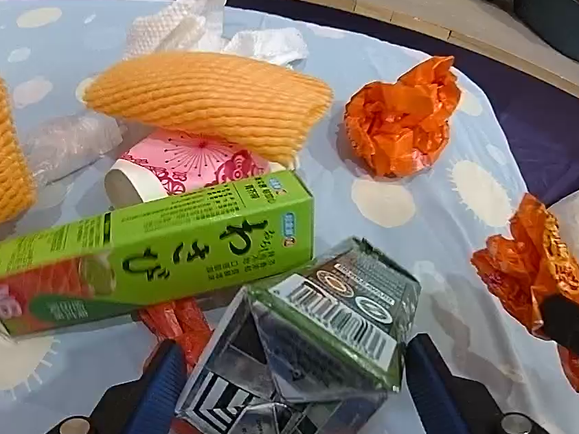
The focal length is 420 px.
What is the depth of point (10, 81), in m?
0.278
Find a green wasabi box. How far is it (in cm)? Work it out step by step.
Pixel: (154, 260)
Edges: (134, 204), (159, 304)
Span in pixels = sqrt((159 - 134)**2 + (304 - 204)**2) = 103 px
Physical span ~ 4.3 cm
Distance = focal length * physical span / span in pixels = 420 * 4.3 / 103 = 17.5 cm
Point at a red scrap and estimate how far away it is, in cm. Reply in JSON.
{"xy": [182, 329], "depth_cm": 17.5}
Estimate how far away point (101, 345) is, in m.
0.179
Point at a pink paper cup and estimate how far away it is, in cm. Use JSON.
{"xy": [182, 164], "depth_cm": 19.8}
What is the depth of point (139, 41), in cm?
25.6
